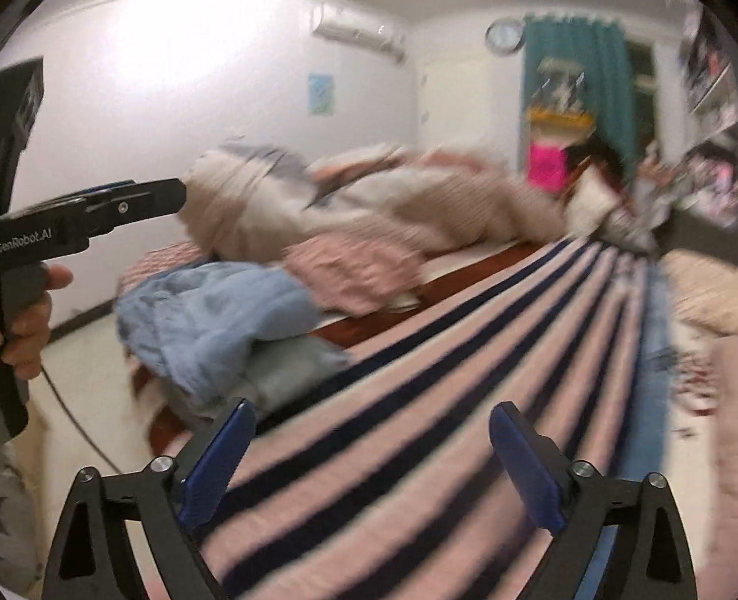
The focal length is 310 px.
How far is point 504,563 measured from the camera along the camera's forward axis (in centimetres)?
15.9

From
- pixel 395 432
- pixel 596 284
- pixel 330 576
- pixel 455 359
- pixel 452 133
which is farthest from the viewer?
pixel 452 133

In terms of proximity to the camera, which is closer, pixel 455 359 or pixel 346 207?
pixel 455 359

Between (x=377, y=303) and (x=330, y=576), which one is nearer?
(x=330, y=576)

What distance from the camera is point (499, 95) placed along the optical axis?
238.2 cm

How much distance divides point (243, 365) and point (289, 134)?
2510 millimetres

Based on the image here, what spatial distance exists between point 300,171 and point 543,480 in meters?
0.758

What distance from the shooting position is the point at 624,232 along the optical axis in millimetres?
1305

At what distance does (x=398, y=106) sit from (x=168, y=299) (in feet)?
11.181

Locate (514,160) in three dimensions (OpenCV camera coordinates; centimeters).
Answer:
(144.6, -142.3, 258.4)

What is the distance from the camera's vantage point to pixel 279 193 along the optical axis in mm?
626

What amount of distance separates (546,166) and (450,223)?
212.6cm

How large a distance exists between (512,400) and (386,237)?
0.476 metres

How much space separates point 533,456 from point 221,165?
0.759 metres

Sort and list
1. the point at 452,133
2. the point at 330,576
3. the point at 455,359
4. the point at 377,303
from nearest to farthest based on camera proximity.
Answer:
1. the point at 330,576
2. the point at 455,359
3. the point at 377,303
4. the point at 452,133

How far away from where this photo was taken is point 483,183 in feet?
2.520

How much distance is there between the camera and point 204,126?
174.2 cm

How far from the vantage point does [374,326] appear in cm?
49.9

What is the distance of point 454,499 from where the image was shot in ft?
0.740

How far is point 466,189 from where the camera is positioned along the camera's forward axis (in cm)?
75.5

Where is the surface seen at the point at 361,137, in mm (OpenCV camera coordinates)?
(-77, -1630, 2754)

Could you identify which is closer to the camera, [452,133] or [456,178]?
[456,178]

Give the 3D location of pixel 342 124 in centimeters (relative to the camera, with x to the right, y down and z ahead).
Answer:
(-24.7, -167.7, 256.5)
